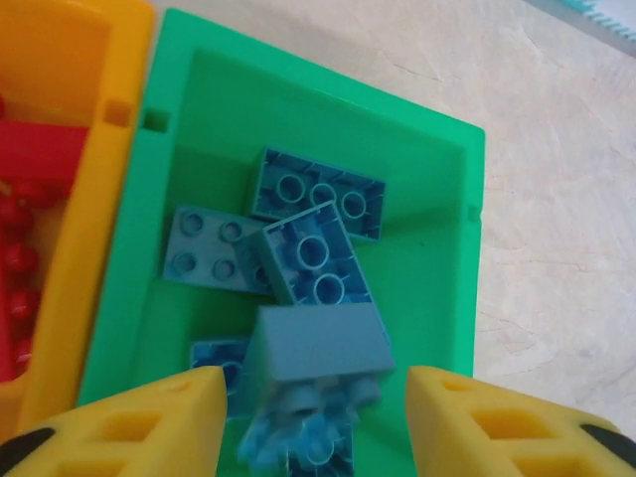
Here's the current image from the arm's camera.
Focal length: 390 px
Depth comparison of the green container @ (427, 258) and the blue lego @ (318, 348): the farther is the green container.
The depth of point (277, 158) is 6.8 in.
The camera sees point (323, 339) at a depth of 3.9 in.
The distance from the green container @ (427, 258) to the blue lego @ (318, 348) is 3.0 in.
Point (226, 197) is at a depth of 7.1 in.
